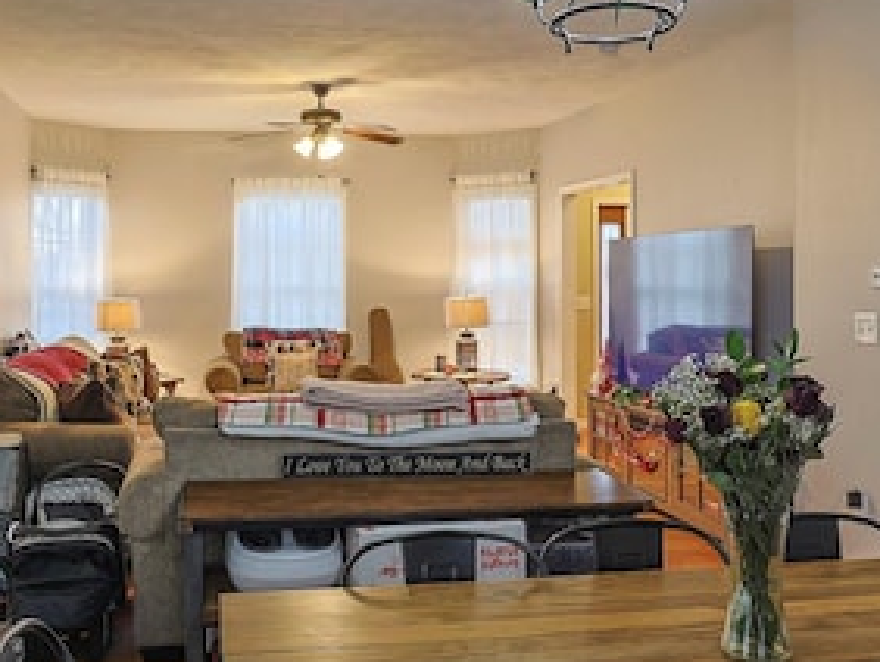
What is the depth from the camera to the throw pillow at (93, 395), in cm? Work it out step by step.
Edges: (59, 409), (127, 409)
Real size parallel to the image plane ≈ 34.2 cm
Apparent size = 127 − 59 = 68 px
Focal length ≈ 930 px
Distance from the camera = focal length × real size ÷ apparent size = 930 × 34.2 ÷ 68 = 467.7 cm
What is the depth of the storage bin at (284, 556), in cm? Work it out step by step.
Edges: (223, 562), (344, 556)
Real size parallel to the image plane ≈ 39.6 cm
Apparent size = √((344 − 223)² + (562 − 556)²) = 121 px
Distance from the camera = focal length × real size ÷ apparent size = 930 × 39.6 ÷ 121 = 304.4 cm
